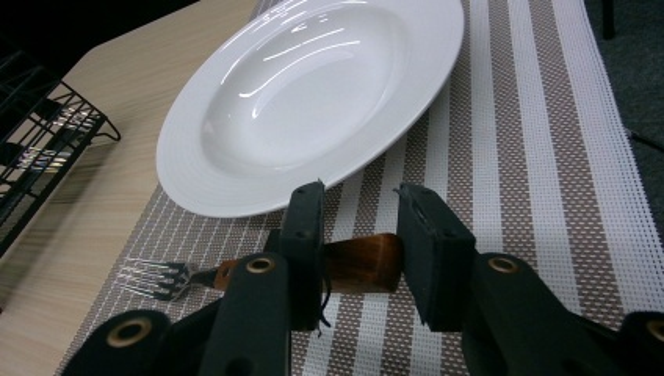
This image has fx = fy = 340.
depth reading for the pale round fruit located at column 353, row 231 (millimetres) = Not visible
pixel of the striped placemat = column 501, row 157
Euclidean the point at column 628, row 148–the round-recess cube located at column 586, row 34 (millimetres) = Not in this picture
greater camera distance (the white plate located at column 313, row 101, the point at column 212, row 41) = point at column 212, row 41
